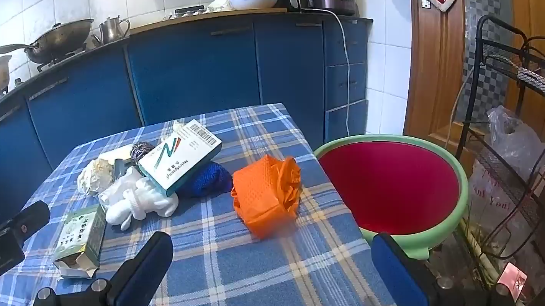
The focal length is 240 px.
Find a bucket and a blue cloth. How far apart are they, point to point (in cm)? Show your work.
Bucket: at (401, 186), depth ≈ 40.7 cm
Blue cloth: at (211, 179), depth ≈ 25.1 cm
Difference in the image plane ≈ 31.5 cm
Depth difference = 40.7 - 25.1 = 15.6 cm
Total distance = √(difference in the image plane² + depth difference²) = √(31.5² + 15.6²) = 35.2 cm
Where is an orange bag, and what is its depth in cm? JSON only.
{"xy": [264, 193], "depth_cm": 19.7}
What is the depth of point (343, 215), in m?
0.217
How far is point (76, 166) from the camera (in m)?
0.373
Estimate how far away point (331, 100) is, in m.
1.190
